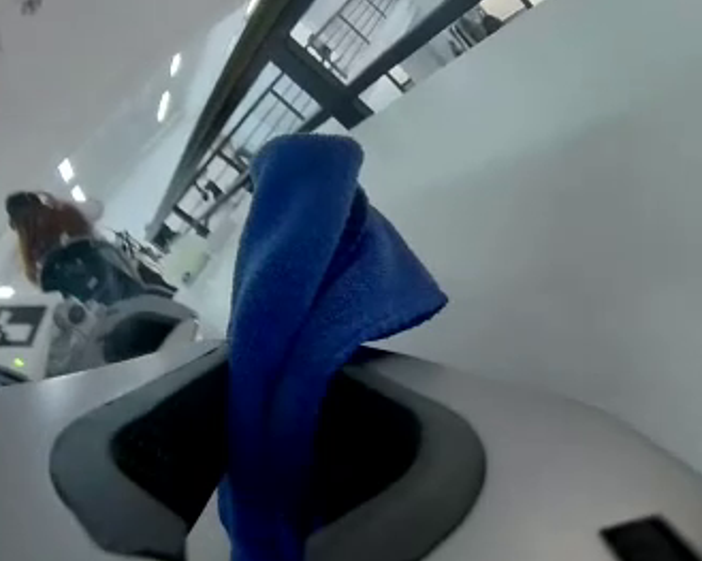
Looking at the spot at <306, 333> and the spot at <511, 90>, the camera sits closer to the spot at <306, 333>.
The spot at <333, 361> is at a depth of 3.7in.
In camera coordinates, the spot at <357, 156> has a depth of 3.9in.
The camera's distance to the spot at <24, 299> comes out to 8.0in.
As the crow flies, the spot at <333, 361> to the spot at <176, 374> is 1.7in.
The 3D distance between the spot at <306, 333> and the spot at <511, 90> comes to 10.2in.
